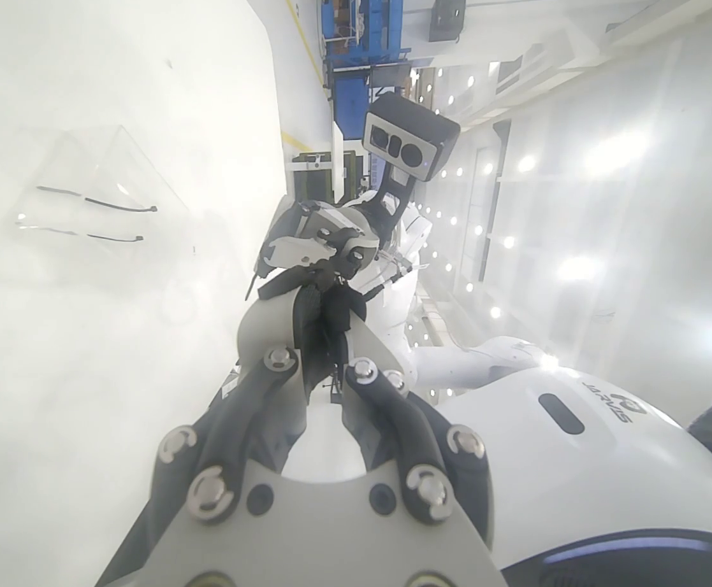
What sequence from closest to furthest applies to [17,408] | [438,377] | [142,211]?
1. [17,408]
2. [142,211]
3. [438,377]

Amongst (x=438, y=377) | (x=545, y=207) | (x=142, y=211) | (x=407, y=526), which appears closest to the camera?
(x=407, y=526)

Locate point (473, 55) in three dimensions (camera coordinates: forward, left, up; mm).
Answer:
(4674, -1778, 3683)

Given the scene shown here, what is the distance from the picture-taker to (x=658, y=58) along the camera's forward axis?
3.794m

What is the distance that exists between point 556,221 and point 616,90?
167.9 centimetres

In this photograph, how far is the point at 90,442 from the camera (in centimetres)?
19.3

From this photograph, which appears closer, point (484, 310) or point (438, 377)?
point (438, 377)

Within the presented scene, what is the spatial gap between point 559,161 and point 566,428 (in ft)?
18.145

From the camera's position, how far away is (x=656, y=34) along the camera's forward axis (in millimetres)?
3822

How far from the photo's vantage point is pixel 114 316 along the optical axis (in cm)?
21.7

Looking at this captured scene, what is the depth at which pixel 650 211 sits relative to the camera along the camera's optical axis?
354.9 cm

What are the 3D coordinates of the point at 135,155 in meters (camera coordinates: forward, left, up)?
(0.242, 0.203, 0.126)

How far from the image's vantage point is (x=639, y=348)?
12.295ft

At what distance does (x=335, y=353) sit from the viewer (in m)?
0.118

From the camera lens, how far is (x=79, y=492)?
18.4cm

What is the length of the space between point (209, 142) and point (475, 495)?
45.5 cm

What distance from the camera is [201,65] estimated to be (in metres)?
0.348

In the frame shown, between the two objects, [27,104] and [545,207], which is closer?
[27,104]

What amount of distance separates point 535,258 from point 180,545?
5839 millimetres

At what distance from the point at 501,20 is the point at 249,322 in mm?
6042

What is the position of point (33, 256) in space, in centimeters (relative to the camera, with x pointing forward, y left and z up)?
(15.8, 20.3, 2.3)

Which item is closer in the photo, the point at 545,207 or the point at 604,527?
the point at 604,527

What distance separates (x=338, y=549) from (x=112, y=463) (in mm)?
267
